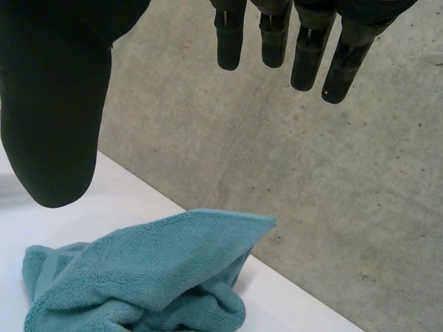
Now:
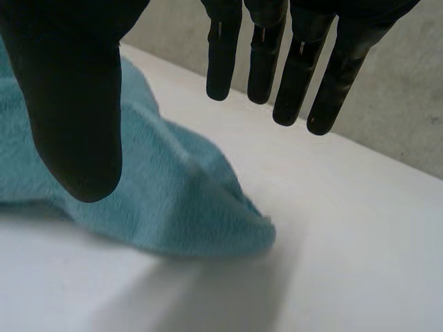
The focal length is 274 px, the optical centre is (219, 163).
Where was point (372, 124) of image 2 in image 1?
[312, 270]
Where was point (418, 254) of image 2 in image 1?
out of view
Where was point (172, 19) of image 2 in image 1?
[140, 136]
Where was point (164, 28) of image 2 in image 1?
[131, 142]
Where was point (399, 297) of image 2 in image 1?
out of view
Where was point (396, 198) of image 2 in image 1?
out of view
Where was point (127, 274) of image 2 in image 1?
out of view
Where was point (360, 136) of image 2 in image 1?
[301, 280]
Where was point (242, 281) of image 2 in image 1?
out of view
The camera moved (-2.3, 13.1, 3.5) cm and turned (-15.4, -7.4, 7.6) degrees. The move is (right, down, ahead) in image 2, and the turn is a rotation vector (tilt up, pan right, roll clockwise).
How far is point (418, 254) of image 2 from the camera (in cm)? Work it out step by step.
Match in image 1: out of view, so can't triangulate
Estimated depth ~ 32.4 cm
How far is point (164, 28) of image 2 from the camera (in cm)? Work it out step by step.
Match in image 1: (131, 142)
Lens distortion: small
Corrected for the turn = (131, 142) rotated by (15.4, 7.4, -7.6) degrees = (158, 77)
Disparity in y = 77 - 28 = 49 px
Pixels from centre = 77 - 163 = -86 px
Depth = (focal length * move down - pixels from centre * move ahead) / disparity = (274 * 13.1 - (-86) * 3.5) / 49 = (3589.4 - (-301)) / 49 = 3890.4 / 49 = 79.4 cm
